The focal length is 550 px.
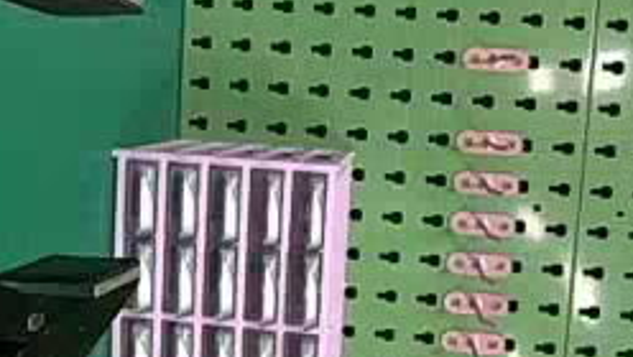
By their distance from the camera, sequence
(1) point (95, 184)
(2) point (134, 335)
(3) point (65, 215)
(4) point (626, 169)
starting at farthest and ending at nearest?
(4) point (626, 169), (2) point (134, 335), (1) point (95, 184), (3) point (65, 215)

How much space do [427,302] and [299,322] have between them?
0.734ft

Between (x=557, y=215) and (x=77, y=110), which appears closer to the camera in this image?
(x=77, y=110)

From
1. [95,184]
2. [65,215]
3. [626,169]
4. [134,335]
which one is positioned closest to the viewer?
[65,215]

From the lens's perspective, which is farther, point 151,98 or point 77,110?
point 151,98

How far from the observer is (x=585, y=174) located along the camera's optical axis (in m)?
0.63

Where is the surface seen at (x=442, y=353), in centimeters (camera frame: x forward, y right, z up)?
(69.0, 15.9, -21.7)

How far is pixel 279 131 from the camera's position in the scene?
0.71m

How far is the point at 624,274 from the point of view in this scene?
66.3cm

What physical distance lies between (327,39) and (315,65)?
1.35 inches

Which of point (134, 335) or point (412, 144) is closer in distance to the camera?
point (134, 335)

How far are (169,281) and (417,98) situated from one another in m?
0.34

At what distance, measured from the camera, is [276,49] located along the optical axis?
68.5 centimetres

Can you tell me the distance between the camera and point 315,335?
1.817 ft

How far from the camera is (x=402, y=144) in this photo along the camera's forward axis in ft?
2.17

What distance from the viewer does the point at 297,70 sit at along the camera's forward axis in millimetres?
668

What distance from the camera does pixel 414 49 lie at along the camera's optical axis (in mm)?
639

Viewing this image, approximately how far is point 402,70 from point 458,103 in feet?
0.26

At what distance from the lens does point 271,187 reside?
0.54m

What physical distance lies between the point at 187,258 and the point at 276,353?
12.7 cm

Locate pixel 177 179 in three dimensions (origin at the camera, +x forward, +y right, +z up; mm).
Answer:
(558, -134, 0)

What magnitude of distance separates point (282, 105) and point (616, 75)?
1.315 ft

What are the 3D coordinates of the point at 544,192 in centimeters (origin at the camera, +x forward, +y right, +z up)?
(63.9, 27.5, -1.7)
